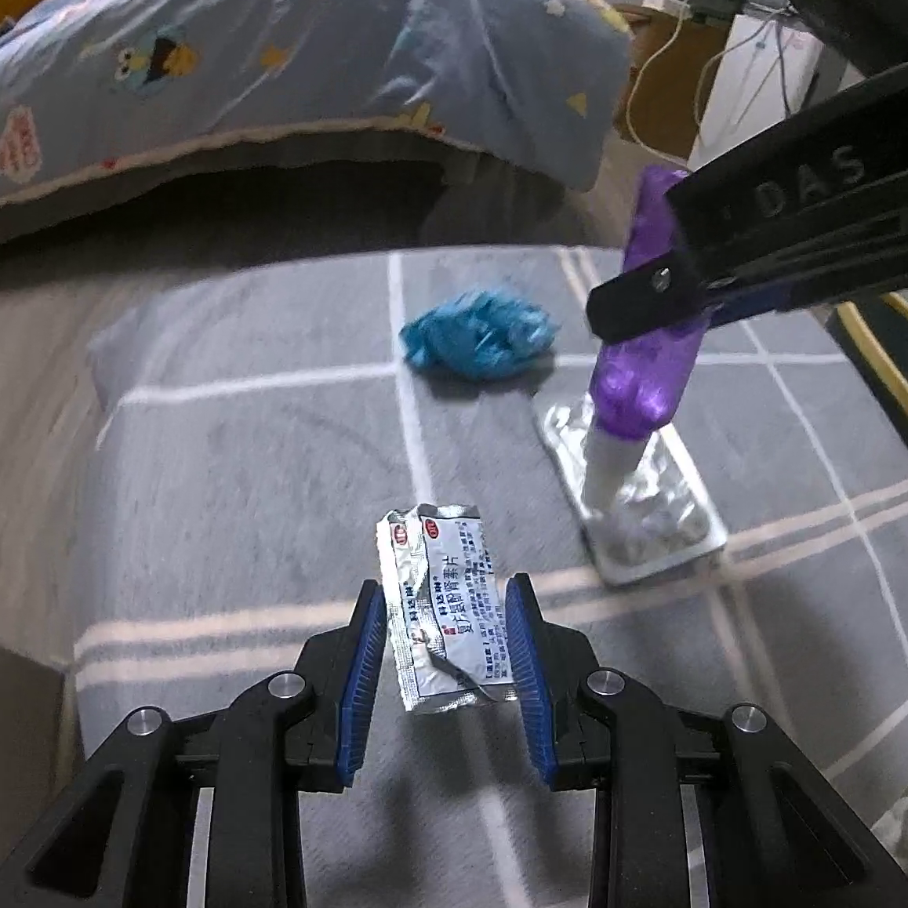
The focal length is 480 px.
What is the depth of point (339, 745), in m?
0.066
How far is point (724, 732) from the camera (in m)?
0.061
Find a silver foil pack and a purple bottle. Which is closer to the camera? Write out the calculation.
Silver foil pack: pixel (446, 620), depth ≈ 12.0 cm
Purple bottle: pixel (637, 383), depth ≈ 14.8 cm
Comparison: 12.0 < 14.8
Closer: silver foil pack
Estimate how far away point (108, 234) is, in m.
0.687
